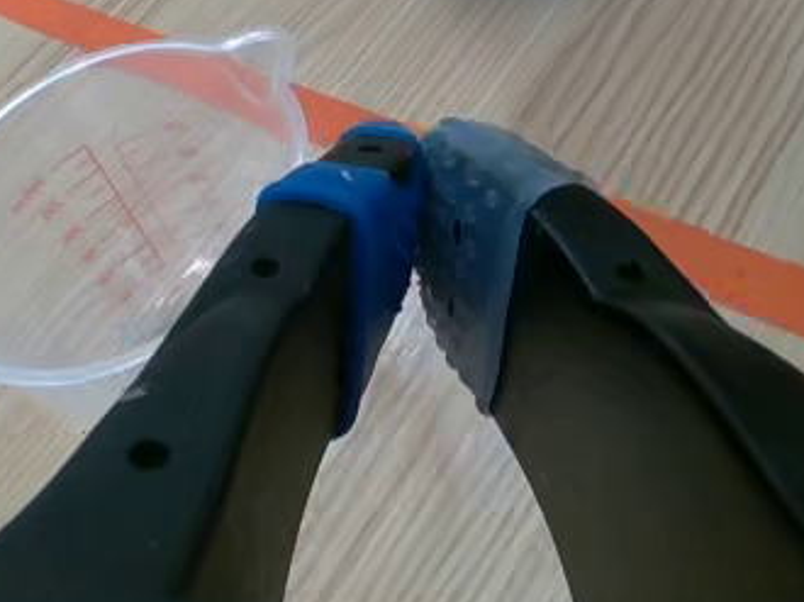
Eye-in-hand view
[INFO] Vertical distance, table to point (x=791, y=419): 6.4 inches.
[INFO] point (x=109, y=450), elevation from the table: 6.9 inches.
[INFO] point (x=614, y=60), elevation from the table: 0.0 inches.
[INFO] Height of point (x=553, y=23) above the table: 0.0 inches.
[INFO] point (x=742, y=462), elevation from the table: 6.4 inches.
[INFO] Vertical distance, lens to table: 9.0 inches.
